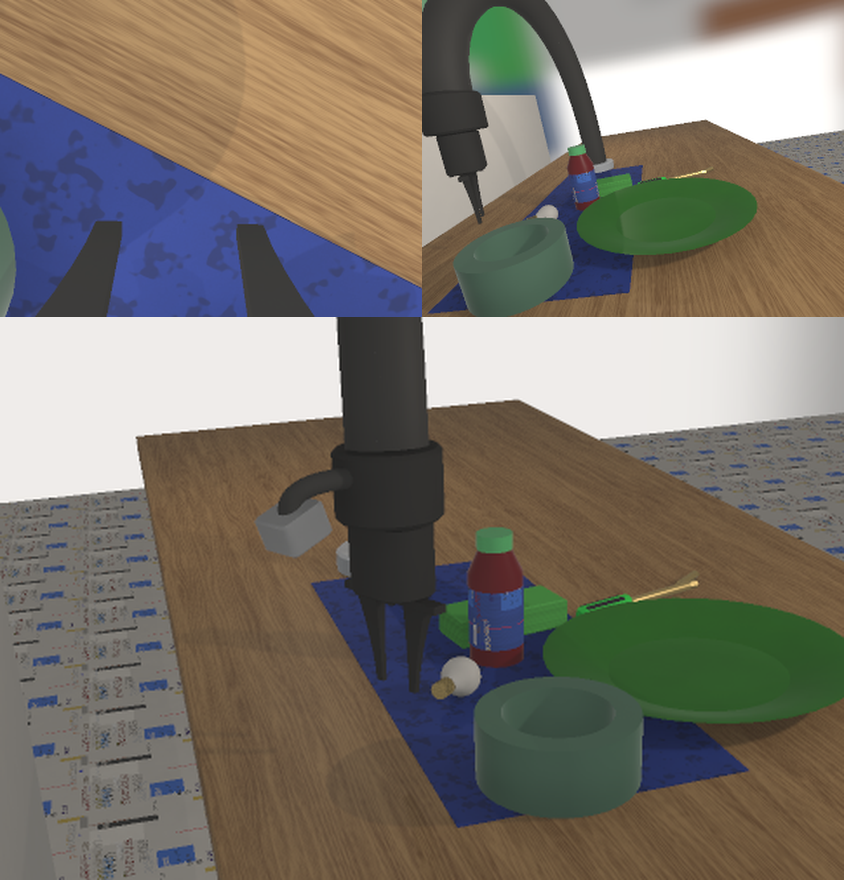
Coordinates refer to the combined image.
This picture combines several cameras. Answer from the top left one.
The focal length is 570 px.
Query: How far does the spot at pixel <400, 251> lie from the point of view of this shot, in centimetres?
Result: 20.2 centimetres
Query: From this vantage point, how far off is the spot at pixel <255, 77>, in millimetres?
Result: 176 millimetres
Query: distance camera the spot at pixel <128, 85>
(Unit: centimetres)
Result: 17.6 centimetres
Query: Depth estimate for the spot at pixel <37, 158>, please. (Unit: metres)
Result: 0.184 metres
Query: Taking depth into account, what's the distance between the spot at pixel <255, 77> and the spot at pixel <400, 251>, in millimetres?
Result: 80 millimetres
